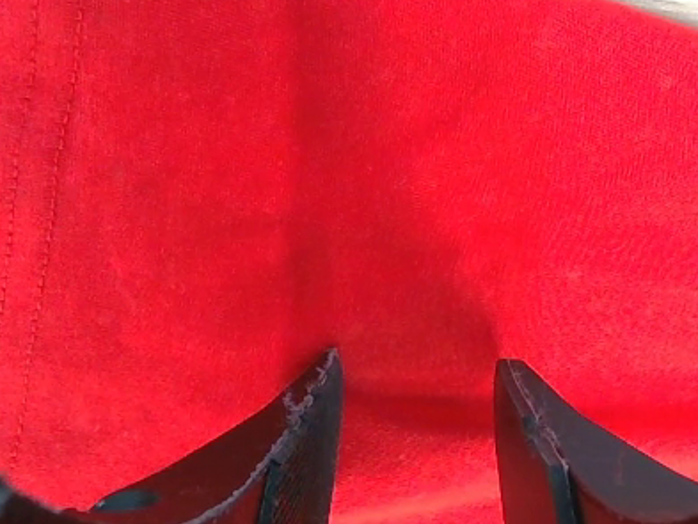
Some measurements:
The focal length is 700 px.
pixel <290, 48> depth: 129 millimeters
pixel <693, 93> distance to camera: 134 millimeters
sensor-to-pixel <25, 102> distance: 129 millimeters
